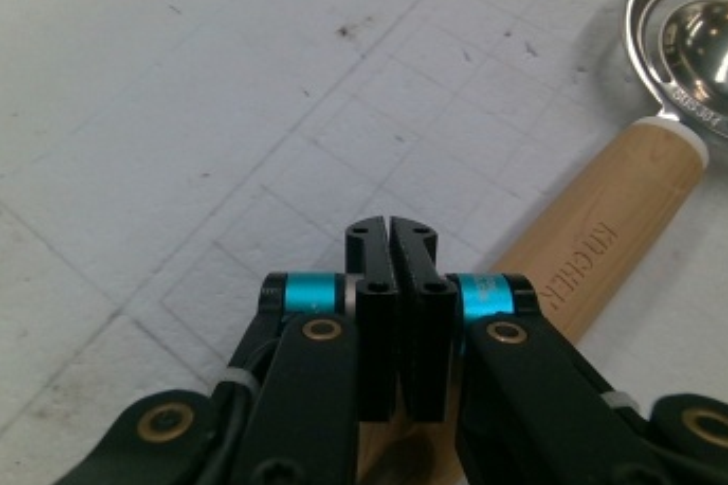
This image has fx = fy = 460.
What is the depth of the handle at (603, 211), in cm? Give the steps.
Actual size: about 2.3 cm
Edge pixels: (571, 184), (647, 249)
Size in the image = sqrt((647 - 571)^2 + (249 - 184)^2) = 100 px
Distance from the camera = focal length * actual size / size in the image = 460 * 2.3 / 100 = 10.6 cm
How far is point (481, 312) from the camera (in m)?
0.077
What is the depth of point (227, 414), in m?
0.059
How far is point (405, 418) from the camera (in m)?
0.082
